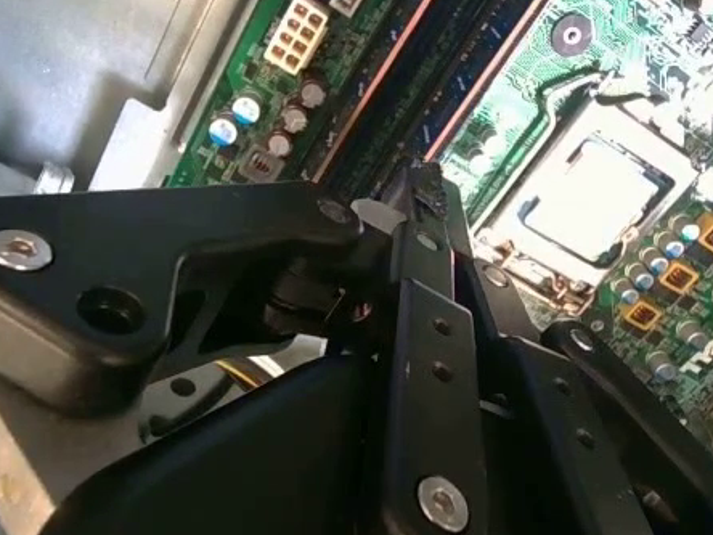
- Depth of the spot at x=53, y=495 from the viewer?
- 6.2 cm
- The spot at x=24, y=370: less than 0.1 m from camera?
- Yes
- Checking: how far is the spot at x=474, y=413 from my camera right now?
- 7.8 cm
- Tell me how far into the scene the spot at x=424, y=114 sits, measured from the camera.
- 17.5 cm
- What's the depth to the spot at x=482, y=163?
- 19.7 cm
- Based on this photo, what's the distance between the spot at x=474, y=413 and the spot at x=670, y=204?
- 15.4 cm
